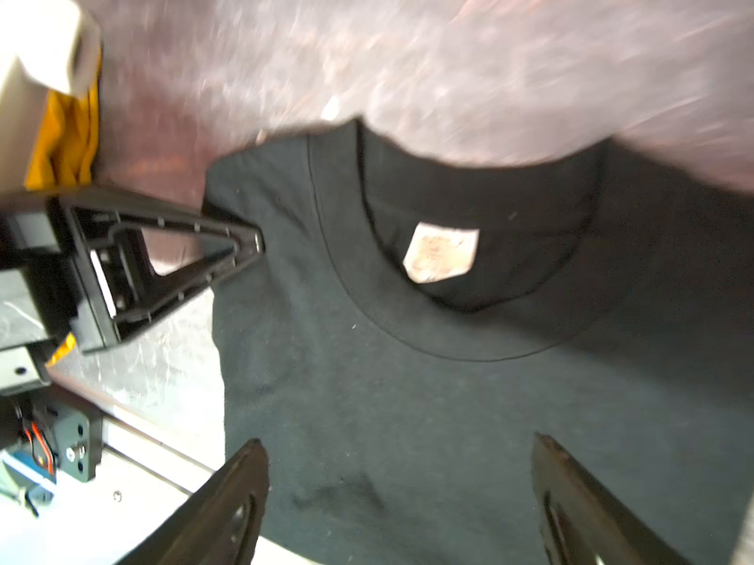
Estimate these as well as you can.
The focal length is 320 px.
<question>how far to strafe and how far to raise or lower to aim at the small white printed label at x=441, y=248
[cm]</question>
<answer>Right 2.4 centimeters / up 2.5 centimeters</answer>
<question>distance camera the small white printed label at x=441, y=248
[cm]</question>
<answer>16.9 centimeters</answer>
